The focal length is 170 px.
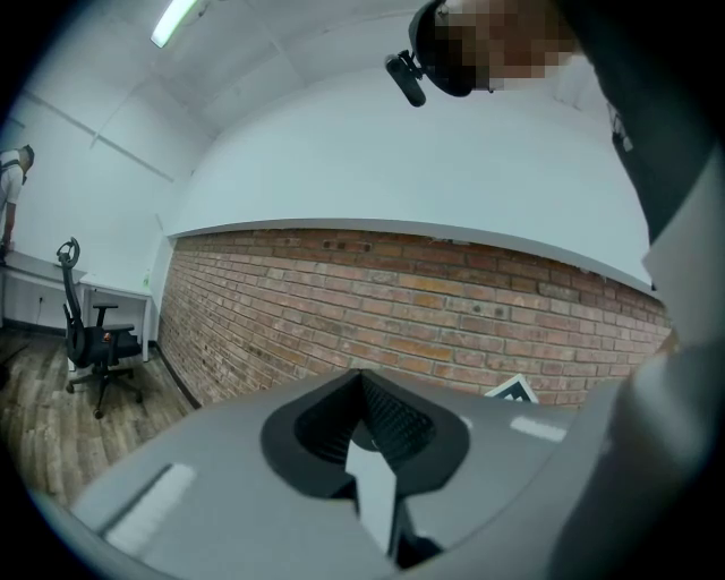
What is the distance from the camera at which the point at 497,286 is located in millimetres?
518

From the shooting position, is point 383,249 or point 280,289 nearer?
point 383,249

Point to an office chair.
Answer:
(97, 339)

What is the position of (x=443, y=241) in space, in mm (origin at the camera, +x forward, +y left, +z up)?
(603, -317, 180)

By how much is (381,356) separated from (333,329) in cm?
21.4

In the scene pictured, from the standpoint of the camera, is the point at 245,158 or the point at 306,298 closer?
the point at 306,298

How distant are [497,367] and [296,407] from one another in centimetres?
68.6

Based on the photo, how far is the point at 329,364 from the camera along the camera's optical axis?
2.125 ft

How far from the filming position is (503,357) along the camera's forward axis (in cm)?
46.9

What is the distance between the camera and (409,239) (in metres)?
0.645

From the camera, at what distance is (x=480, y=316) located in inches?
20.50

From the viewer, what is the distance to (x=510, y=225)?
414mm

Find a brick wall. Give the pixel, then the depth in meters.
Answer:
[453,317], 0.549 meters

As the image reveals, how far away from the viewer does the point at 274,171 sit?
779mm

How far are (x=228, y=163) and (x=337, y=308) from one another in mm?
1608

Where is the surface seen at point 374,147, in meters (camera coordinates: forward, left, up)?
(0.607, -0.061, 0.602)

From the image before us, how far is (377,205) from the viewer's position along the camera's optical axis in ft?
1.815

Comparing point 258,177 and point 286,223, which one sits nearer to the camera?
point 286,223

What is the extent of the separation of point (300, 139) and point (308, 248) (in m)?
0.684
